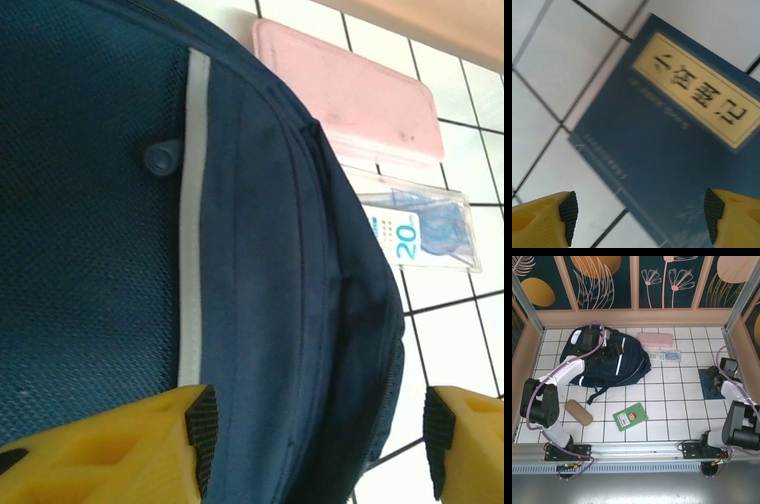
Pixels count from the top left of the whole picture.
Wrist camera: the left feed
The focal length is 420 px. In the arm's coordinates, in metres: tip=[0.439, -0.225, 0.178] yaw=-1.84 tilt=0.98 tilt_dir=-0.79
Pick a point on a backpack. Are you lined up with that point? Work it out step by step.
Backpack: pixel (258, 252)
Spot straight below the gripper: (180, 403)
Error right in the image ≈ 0.029 m
Error up in the image ≈ 0.068 m
Image right, in the arm's axes = (cos(yaw), sin(yaw)) = (cos(-1.84), sin(-1.84)) = (-0.266, -0.964)
Image up, in the arm's axes = (-sin(yaw), cos(yaw)) = (0.964, -0.266)
Move = error right · image right + error up · image up = 0.029 · (-0.266, -0.964) + 0.068 · (0.964, -0.266) = (0.058, -0.046) m
New position = tip + move = (0.439, -0.225) + (0.058, -0.046) = (0.497, -0.271) m
Length of the move = √(0.058² + (-0.046)²) = 0.074 m
Lined up (within 0.02 m)? 0.074 ≥ 0.02, so no
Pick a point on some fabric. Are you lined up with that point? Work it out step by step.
Fabric: pixel (138, 231)
Spot straight below the gripper: (180, 403)
Error right in the image ≈ -0.026 m
Error up in the image ≈ 0.065 m
Image right, in the arm's axes = (cos(yaw), sin(yaw)) = (cos(-1.84), sin(-1.84)) = (-0.266, -0.964)
Image up, in the arm's axes = (-sin(yaw), cos(yaw)) = (0.964, -0.266)
Move = error right · image right + error up · image up = -0.026 · (-0.266, -0.964) + 0.065 · (0.964, -0.266) = (0.070, 0.008) m
New position = tip + move = (0.439, -0.225) + (0.070, 0.008) = (0.509, -0.217) m
Length of the move = √(0.070² + 0.008²) = 0.070 m
Lined up (within 0.02 m)? 0.070 ≥ 0.02, so no
